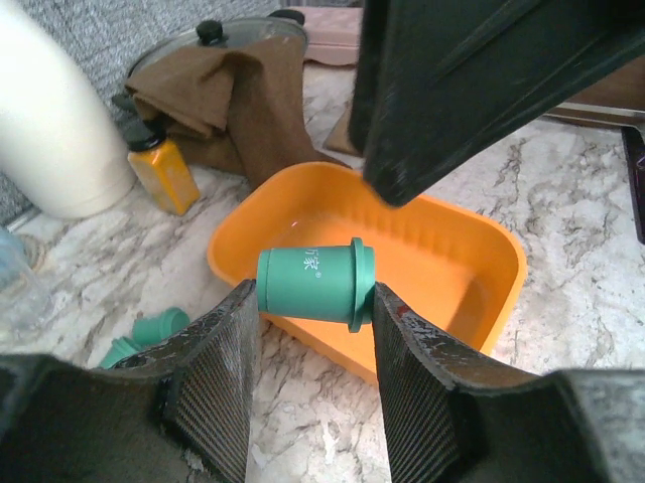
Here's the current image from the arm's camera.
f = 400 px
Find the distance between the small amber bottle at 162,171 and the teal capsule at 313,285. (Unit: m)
0.343 m.

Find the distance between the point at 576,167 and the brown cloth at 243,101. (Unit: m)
0.379 m.

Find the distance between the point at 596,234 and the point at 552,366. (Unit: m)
0.155 m.

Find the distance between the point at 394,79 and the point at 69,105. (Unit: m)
0.445 m.

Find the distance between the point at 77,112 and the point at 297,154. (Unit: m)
0.249 m.

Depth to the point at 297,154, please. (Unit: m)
0.416 m.

